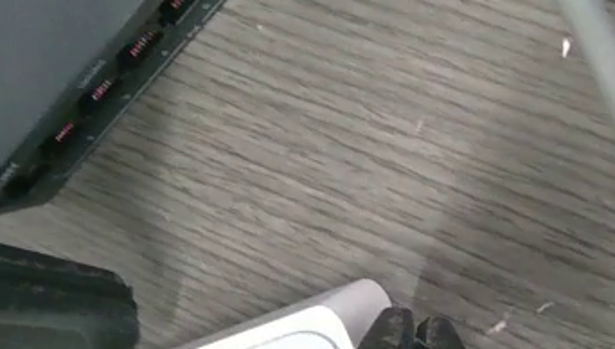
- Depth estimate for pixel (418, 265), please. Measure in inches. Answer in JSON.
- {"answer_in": 6.2}
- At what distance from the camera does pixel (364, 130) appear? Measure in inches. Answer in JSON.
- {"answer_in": 6.3}
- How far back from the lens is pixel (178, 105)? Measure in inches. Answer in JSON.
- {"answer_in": 7.1}
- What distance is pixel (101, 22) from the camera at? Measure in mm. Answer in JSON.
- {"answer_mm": 156}
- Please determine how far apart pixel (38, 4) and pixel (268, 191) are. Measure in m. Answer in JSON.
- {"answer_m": 0.057}
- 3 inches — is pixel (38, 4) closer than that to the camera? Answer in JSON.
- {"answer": false}
